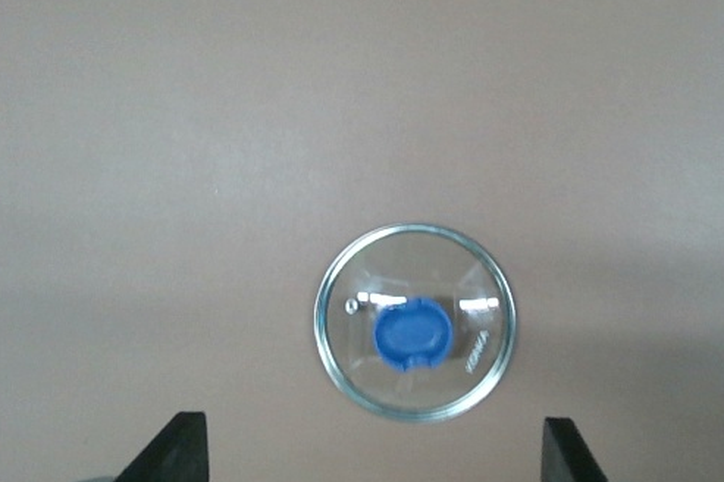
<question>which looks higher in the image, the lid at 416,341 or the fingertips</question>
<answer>the lid at 416,341</answer>
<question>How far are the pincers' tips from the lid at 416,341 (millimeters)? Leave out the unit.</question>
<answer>281</answer>
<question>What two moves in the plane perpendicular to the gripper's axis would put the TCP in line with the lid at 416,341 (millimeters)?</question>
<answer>right: 14, down: 46</answer>
